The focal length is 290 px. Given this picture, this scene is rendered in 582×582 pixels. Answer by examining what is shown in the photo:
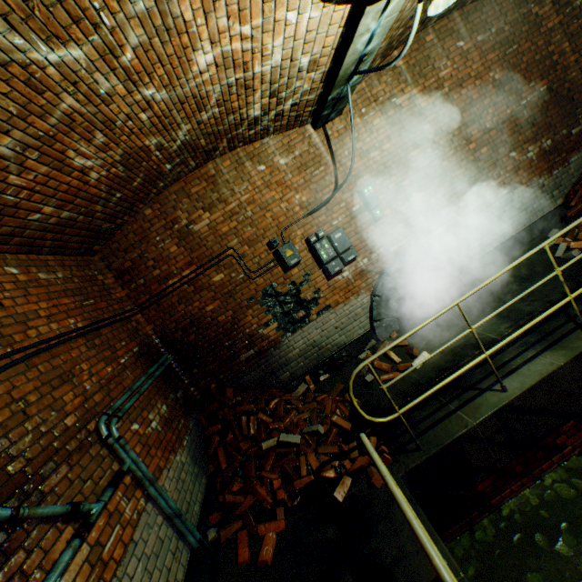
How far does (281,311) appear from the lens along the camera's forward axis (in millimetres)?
5352

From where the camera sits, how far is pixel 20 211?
2.91m

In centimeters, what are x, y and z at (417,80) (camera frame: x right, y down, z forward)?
(227, -377, 521)

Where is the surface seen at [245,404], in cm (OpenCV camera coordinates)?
(-78, 196, 504)

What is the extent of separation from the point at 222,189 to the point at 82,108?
2.66 metres

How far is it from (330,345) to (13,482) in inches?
174

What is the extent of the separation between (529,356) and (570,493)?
1528 millimetres

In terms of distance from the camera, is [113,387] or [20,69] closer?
[20,69]

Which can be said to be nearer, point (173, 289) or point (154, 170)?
point (154, 170)

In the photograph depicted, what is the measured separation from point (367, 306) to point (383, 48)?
411cm

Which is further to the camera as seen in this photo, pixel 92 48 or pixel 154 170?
pixel 154 170

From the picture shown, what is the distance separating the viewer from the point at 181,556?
2.97 meters

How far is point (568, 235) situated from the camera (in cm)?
522

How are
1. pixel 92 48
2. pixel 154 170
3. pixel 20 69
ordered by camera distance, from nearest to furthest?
pixel 20 69 < pixel 92 48 < pixel 154 170

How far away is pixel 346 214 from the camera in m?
5.30

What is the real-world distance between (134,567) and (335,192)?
5.05 meters

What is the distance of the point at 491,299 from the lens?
16.5 ft

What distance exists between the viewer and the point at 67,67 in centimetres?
207

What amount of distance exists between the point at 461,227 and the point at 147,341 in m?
6.07

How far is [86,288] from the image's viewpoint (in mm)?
4195

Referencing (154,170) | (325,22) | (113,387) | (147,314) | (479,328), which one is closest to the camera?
(325,22)

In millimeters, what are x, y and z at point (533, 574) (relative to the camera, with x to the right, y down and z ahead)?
(2445, 2858, 2936)

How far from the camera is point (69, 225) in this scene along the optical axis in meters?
3.72
